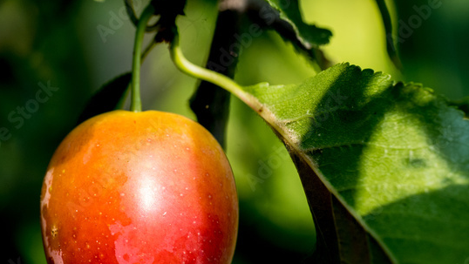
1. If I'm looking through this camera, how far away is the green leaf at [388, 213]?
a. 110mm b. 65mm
a
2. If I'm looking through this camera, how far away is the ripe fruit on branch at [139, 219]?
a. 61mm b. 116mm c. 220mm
b
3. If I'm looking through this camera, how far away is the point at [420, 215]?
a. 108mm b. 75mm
a
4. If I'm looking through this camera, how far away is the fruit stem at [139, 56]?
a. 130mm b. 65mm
a
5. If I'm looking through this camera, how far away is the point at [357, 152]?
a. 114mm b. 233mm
a
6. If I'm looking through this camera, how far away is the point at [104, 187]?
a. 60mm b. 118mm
b
